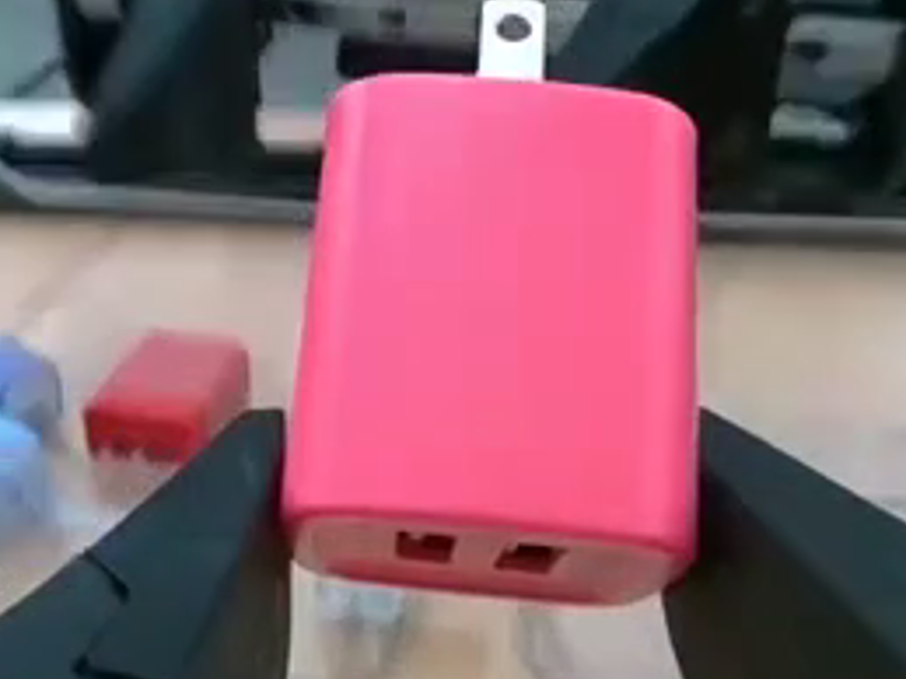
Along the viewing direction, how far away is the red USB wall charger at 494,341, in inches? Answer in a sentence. The z-distance from the camera to the red USB wall charger at 494,341 is 3.6 in.
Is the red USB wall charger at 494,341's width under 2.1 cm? No.
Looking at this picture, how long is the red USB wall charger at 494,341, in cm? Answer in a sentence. Judging from the image, the red USB wall charger at 494,341 is about 5.8 cm long.
